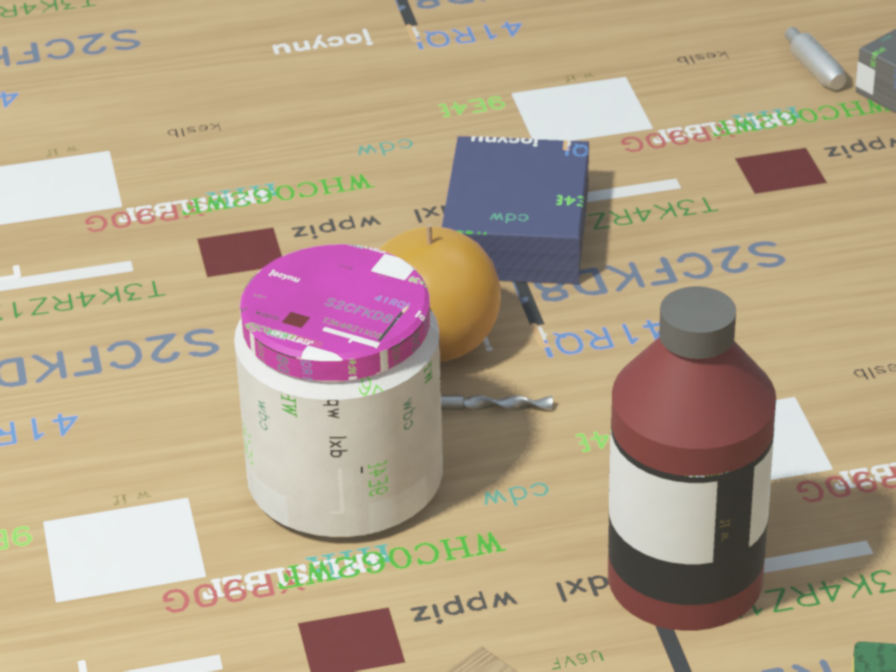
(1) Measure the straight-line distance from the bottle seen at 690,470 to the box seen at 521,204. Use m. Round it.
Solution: around 0.3 m
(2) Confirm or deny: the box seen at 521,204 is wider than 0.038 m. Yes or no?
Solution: yes
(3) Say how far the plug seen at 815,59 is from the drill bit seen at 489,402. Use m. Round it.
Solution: around 0.3 m
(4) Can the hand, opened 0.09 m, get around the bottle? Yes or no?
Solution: yes
